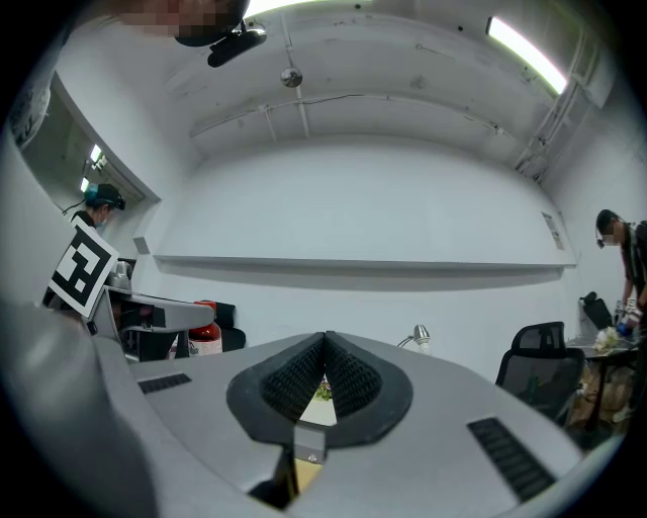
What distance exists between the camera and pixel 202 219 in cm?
124.6

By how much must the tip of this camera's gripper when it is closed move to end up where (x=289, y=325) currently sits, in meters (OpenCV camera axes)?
(-0.224, 0.400, 0.844)

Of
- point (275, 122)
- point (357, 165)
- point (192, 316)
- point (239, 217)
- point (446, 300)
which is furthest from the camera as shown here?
point (275, 122)

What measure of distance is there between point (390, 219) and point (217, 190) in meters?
1.74

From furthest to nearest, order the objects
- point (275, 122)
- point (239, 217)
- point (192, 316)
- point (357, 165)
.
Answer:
point (275, 122) → point (357, 165) → point (239, 217) → point (192, 316)

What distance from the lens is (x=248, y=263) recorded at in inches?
43.80

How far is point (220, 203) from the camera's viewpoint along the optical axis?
1.29m

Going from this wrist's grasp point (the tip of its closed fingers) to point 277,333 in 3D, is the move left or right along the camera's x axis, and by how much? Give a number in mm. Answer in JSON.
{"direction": "left", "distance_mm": 306}

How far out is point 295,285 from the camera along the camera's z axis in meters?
1.05

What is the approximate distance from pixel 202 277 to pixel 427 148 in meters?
2.77

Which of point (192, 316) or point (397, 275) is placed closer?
point (192, 316)

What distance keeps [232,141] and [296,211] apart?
5.797ft

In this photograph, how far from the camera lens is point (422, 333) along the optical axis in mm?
472

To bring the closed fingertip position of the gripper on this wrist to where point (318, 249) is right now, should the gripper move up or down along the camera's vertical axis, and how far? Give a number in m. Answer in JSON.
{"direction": "up", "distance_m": 0.102}

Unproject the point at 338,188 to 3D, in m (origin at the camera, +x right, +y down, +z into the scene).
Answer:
(0.112, -0.559, 1.186)

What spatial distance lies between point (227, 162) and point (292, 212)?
1.49 metres

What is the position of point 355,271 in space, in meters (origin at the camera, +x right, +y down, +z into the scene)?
(0.217, 0.103, 1.057)

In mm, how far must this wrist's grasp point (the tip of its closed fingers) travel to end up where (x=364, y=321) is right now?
926

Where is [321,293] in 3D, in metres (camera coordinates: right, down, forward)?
(-0.017, 0.250, 1.016)

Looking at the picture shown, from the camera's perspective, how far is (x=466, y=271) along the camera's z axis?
37.55 inches

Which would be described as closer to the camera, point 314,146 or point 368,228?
point 368,228

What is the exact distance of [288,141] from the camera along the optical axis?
1651 millimetres

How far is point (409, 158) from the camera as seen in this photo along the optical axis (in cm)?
130.9

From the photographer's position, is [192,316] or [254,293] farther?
[254,293]

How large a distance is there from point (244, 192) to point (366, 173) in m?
1.16

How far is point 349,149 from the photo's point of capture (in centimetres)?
143.2

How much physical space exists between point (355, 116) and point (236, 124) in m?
1.51
